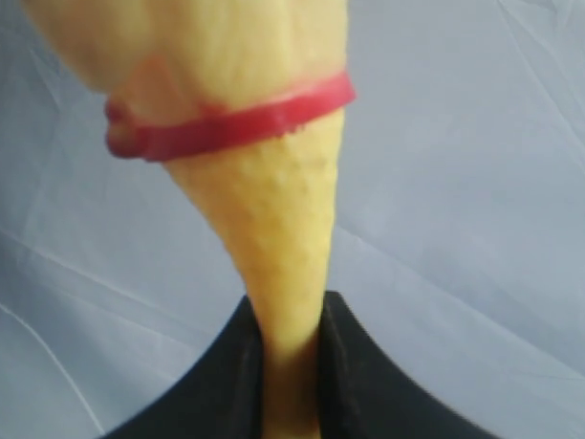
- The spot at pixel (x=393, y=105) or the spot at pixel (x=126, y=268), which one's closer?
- the spot at pixel (x=393, y=105)
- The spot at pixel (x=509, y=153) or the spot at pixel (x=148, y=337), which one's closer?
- the spot at pixel (x=509, y=153)
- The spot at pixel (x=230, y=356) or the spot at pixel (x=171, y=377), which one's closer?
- the spot at pixel (x=230, y=356)
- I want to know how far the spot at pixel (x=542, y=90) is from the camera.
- 0.396 m
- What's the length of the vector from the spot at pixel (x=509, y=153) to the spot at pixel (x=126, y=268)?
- 0.424 m
